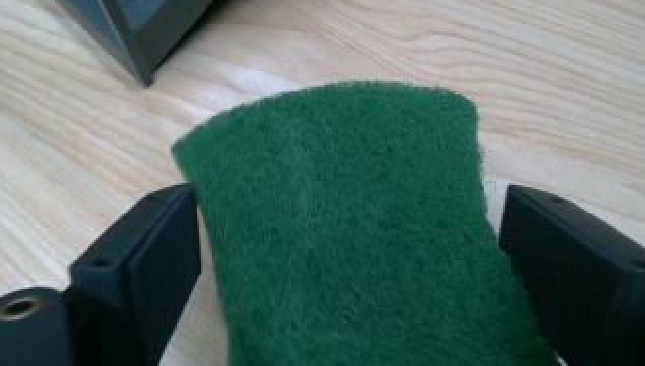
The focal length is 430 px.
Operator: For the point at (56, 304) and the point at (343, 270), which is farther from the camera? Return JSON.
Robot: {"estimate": "point at (343, 270)"}
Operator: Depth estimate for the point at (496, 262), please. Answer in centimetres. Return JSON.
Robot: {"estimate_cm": 8.4}
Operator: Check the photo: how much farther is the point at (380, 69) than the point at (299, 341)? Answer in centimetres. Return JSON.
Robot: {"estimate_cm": 7.4}
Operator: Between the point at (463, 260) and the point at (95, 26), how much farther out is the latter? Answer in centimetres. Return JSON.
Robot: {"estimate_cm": 5.7}
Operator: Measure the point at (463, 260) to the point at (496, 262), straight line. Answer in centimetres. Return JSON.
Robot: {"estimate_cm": 0.8}
